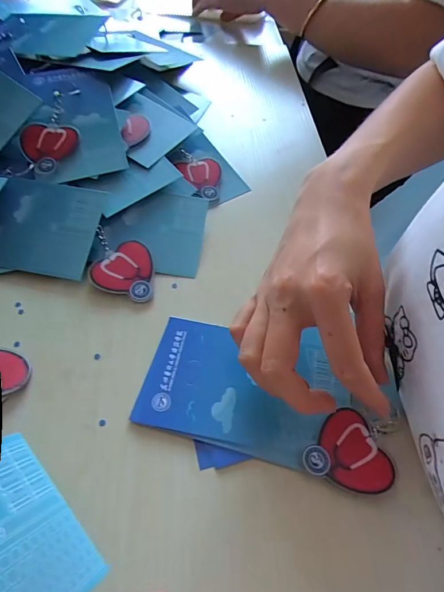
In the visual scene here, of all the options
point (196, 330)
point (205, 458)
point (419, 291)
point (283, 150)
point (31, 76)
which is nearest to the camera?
point (419, 291)

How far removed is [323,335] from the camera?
7.90 inches

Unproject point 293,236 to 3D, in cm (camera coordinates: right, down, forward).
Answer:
(4.5, -3.8, 23.9)

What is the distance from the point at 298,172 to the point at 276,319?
73.1 cm

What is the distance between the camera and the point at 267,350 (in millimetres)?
210

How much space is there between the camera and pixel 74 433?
0.773 feet

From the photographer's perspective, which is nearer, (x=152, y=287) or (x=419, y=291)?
(x=419, y=291)

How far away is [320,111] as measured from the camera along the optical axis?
2.420ft

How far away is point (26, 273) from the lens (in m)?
0.30

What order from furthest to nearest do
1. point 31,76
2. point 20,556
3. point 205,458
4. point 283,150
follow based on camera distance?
point 283,150
point 31,76
point 205,458
point 20,556

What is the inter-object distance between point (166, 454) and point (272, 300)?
4.54 inches

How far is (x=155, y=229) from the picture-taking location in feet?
1.07

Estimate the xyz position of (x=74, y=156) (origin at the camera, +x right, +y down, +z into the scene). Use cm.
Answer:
(-13.2, -12.5, 33.8)

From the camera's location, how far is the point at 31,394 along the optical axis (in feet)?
0.81

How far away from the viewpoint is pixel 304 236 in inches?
9.07

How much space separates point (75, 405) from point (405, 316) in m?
0.21

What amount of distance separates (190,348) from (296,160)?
0.68m

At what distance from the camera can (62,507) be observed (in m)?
0.18

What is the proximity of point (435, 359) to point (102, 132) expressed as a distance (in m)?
0.33

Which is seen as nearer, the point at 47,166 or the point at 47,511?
the point at 47,511

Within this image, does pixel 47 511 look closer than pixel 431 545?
Yes

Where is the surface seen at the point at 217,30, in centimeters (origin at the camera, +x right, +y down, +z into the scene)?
(-0.8, -47.0, 66.8)

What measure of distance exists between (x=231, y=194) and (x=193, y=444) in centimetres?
23.5
